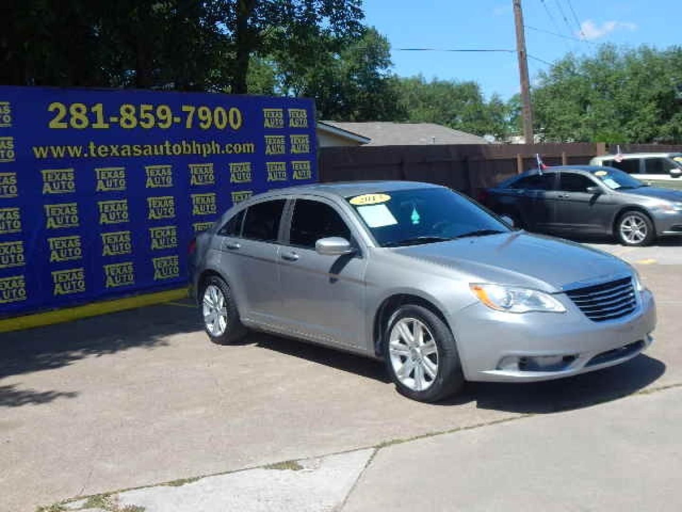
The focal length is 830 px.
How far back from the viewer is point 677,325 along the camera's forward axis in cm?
812

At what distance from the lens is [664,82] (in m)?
43.8

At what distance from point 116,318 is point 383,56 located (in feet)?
167

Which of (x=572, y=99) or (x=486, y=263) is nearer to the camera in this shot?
(x=486, y=263)

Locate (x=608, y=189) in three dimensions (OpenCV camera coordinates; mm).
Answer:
(4886, -1214, 15102)

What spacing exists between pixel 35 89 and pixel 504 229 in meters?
6.19

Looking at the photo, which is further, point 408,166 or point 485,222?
point 408,166

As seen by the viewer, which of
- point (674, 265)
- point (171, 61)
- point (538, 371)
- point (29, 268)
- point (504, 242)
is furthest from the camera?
point (171, 61)

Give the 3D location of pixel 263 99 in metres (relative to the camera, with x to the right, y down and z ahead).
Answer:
(-1.19, -2.41, 12.77)

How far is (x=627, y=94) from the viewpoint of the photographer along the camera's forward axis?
44.0 meters

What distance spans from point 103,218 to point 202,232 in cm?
236

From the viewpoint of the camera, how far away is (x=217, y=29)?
52.2ft

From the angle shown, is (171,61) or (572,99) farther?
(572,99)

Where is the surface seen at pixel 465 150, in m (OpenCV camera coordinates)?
(2.77, -2.33, 18.42)

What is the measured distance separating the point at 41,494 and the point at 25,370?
11.0 feet

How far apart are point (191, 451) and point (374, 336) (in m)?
1.74

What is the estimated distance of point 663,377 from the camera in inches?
249

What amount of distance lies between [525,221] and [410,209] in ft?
31.7

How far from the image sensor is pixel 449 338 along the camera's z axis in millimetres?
5746

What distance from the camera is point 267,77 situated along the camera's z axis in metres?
54.3

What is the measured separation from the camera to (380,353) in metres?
6.38

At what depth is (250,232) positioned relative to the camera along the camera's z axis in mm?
8031

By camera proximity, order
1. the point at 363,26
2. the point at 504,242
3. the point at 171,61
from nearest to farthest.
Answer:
the point at 504,242 < the point at 171,61 < the point at 363,26
